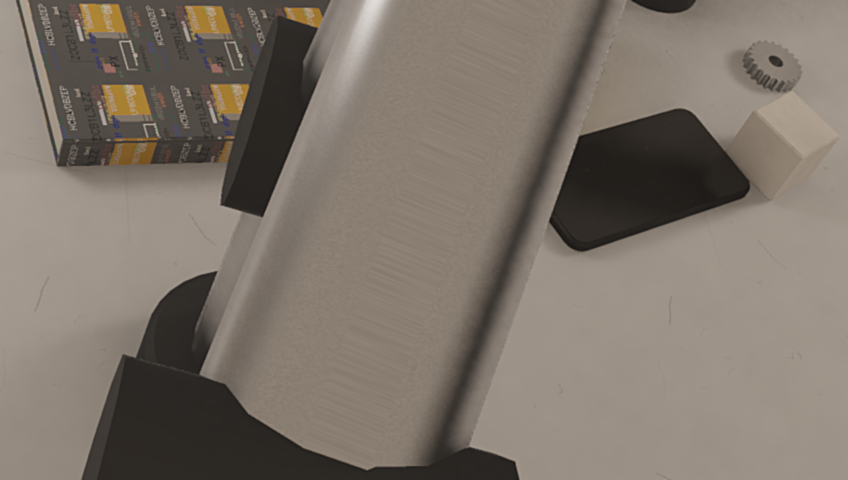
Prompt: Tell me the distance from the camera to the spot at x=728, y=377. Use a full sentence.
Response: The spot at x=728, y=377 appears at a camera distance of 95.8 cm.

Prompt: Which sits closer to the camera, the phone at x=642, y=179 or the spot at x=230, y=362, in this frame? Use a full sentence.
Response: For the phone at x=642, y=179 versus the spot at x=230, y=362, closer to the camera is the spot at x=230, y=362.

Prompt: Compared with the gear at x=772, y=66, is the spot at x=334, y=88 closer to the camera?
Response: Yes.

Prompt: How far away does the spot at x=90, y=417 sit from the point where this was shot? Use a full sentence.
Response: The spot at x=90, y=417 appears at a camera distance of 79.7 cm.

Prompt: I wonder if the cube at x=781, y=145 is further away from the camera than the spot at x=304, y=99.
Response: Yes.

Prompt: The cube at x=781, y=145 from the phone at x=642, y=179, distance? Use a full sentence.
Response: The phone at x=642, y=179 lies at a distance from the cube at x=781, y=145 of about 9.5 cm.

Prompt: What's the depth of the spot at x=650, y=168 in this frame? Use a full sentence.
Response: The spot at x=650, y=168 appears at a camera distance of 103.8 cm.

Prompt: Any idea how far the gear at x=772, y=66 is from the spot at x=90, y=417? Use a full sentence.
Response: The distance separating the gear at x=772, y=66 and the spot at x=90, y=417 is roughly 57.6 cm.

